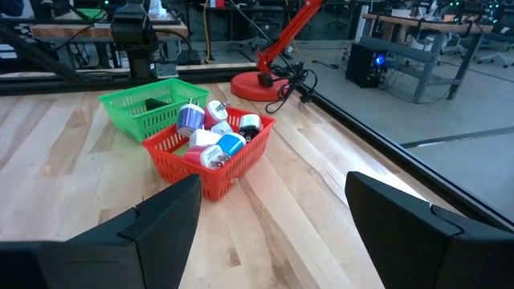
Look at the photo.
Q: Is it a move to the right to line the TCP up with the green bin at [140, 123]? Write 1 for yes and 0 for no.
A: 0
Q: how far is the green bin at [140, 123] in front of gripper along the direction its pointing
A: Something like 0.273m.
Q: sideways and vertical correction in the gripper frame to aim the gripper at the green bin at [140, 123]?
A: Shift 0.182m left and 0.050m down.
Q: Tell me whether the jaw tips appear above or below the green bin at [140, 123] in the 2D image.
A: In the 2D image, the jaw tips are below the green bin at [140, 123].
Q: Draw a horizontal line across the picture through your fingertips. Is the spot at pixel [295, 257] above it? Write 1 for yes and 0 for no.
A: 0.
